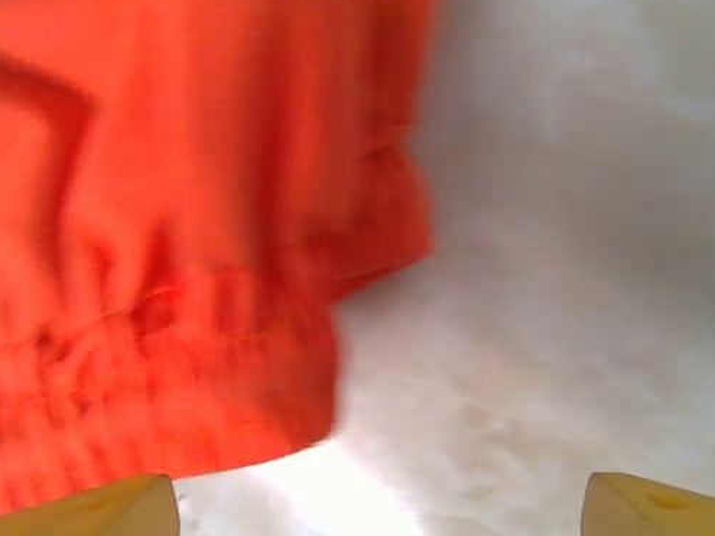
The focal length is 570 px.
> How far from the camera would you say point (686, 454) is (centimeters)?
14.7
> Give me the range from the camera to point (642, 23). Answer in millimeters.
142
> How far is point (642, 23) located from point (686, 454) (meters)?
0.113
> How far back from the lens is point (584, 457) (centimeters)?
15.3
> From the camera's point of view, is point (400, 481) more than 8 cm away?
yes
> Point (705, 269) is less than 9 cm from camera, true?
no
